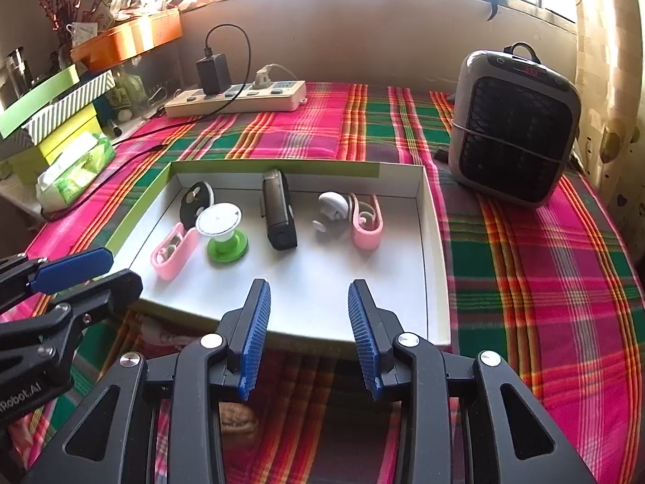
The width of the black cylinder at [279, 212] is two centimetres.
The 3D distance between the pink clips at [171, 253] and the green-based spool at [223, 233] comes to six centimetres.
Of the shallow white tray at [434, 231] and the pink clips at [171, 253], the one with the larger depth is the pink clips.
The shallow white tray at [434, 231] and the black cylinder at [279, 212] sit about eleven centimetres from each other.
Along the camera's viewing axis, the green-based spool at [223, 233] is eighteen centimetres out.
